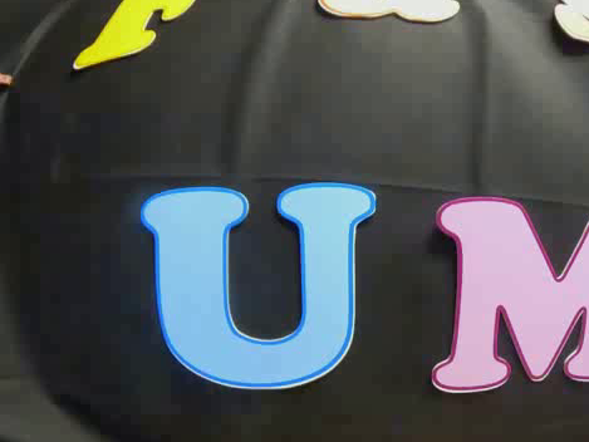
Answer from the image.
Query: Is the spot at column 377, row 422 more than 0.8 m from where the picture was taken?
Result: No
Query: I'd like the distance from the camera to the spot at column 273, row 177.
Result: Approximately 0.570 m
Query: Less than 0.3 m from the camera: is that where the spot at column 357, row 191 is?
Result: No
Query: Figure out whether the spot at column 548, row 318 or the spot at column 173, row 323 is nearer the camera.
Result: The spot at column 548, row 318
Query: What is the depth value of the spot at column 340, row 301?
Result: Approximately 0.524 m
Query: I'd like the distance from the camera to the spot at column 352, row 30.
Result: Approximately 0.592 m
